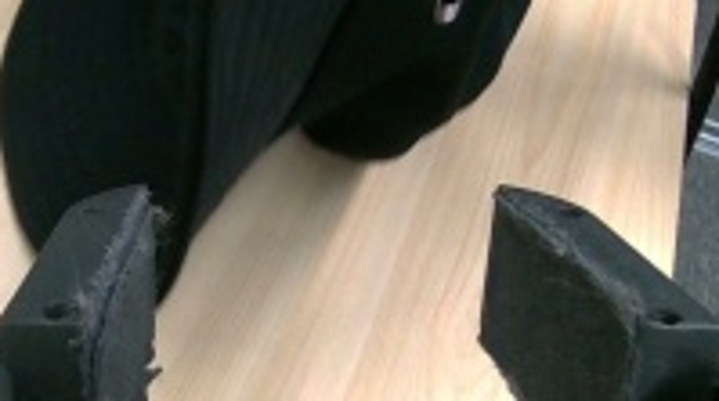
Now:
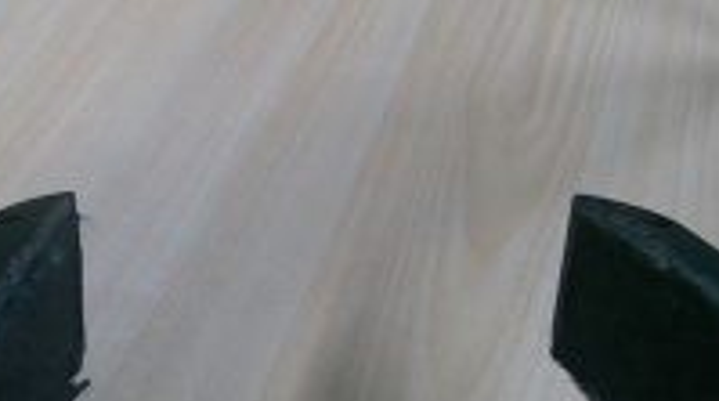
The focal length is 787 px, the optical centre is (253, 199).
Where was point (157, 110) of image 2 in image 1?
[182, 344]
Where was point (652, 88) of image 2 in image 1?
hidden
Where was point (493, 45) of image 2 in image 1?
[453, 281]
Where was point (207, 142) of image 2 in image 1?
[222, 377]
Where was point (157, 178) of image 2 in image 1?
out of view
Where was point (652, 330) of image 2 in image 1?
on the gripper
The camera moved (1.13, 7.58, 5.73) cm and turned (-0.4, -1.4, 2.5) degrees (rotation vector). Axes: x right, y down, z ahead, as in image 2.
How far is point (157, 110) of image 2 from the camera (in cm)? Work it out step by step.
In image 1: (182, 344)
Lens distortion: small
Corrected for the turn = (182, 344) rotated by (0.4, 1.4, -2.5) degrees = (208, 341)
Parallax in y = 341 - 110 = 231 px
Pixels from centre = 341 - 199 = 142 px
Depth = (focal length * move down - pixels from centre * move ahead) / parallax = (787 * 7.58 - 142 * 5.73) / 231 = (5965.46 - 813.66) / 231 = 5151.8 / 231 = 22.3 cm
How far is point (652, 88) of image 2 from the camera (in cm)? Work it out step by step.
In image 1: hidden, so can't triangulate
Depth ~ 24.2 cm
